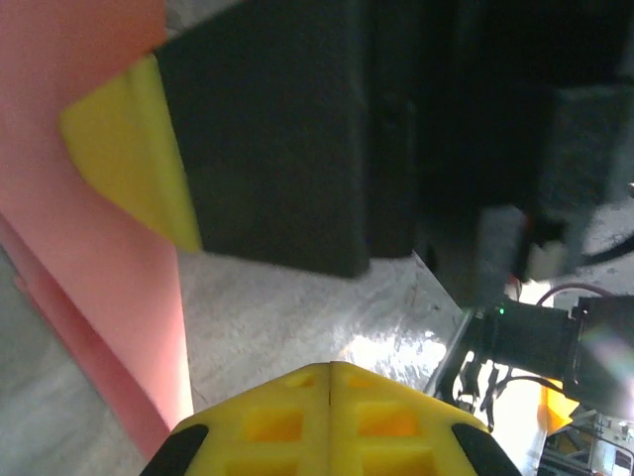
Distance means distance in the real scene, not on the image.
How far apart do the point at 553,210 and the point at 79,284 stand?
10.9cm

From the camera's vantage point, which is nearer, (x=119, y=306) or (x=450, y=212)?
(x=450, y=212)

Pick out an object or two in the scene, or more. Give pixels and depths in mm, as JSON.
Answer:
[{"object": "paper", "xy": [89, 258], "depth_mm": 102}]

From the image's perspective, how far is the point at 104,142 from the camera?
0.072 m

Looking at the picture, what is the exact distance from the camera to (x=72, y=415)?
10.3 centimetres

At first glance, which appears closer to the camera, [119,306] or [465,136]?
[465,136]

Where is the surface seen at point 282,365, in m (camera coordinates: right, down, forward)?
(-0.016, 0.053, 0.164)

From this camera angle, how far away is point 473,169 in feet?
0.231

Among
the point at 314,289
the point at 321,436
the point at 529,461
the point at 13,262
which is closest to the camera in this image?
the point at 321,436

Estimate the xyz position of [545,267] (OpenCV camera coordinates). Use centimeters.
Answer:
(4.2, 0.5, 7.3)

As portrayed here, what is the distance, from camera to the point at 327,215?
0.237 ft

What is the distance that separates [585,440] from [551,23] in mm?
3710

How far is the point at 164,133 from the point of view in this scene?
63 millimetres

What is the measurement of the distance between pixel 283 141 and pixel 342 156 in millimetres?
10

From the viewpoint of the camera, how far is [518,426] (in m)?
0.544

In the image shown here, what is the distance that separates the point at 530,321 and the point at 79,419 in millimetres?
337

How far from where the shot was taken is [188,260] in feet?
0.409

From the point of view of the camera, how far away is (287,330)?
0.536 feet
